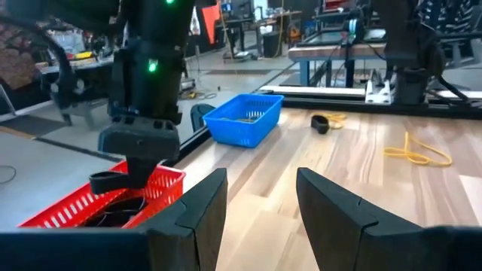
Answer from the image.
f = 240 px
Question: On the screen, to get to the blue basket seen at x=238, y=132, which vertical direction does the red basket seen at x=80, y=205 need to take?
Answer: Up.

Question: The red basket seen at x=80, y=205 is staying where it is; to get the blue basket seen at x=238, y=132 there, must it go farther from the camera or closer to it?
Answer: Closer.

Question: To reach the blue basket seen at x=238, y=132, which way would the red basket seen at x=80, y=205 need to slide across the image, right or left?
Answer: Right.

